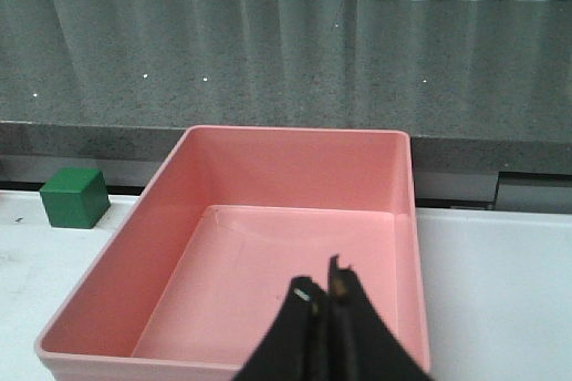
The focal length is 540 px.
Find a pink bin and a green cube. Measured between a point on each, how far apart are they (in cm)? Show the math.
Pink bin: at (248, 209), depth ≈ 62.8 cm
Green cube: at (73, 195), depth ≈ 58.7 cm
Difference across the image ≈ 18.3 cm
Depth difference = 62.8 − 58.7 = 4.1 cm
Distance = √(difference across the image² + depth difference²) = √(18.3² + 4.1²) = 18.8 cm
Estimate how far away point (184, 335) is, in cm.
46.8
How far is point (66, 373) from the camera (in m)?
0.33
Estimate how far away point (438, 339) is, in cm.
46.5
